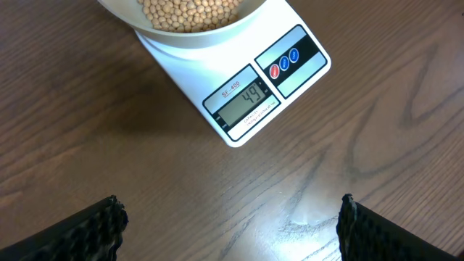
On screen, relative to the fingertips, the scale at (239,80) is higher.
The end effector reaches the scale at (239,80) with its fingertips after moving 0.6 cm to the right, 1.0 cm up and 17.8 cm forward.
